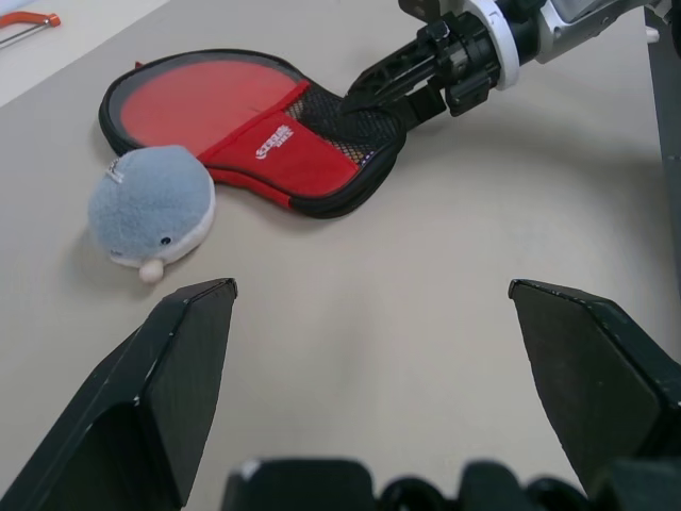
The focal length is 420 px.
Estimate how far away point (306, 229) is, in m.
0.277
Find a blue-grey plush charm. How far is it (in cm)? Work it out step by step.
Position in the image: (152, 204)
Endpoints: (104, 250), (200, 164)
Apparent size = sqrt((200 - 104)^2 + (250 - 164)^2) = 129 px
Actual size: about 7.7 cm
Depth = focal length * actual size / apparent size = 420 * 7.7 / 129 = 25.1 cm
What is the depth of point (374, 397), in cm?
21.0
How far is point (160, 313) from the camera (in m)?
0.074
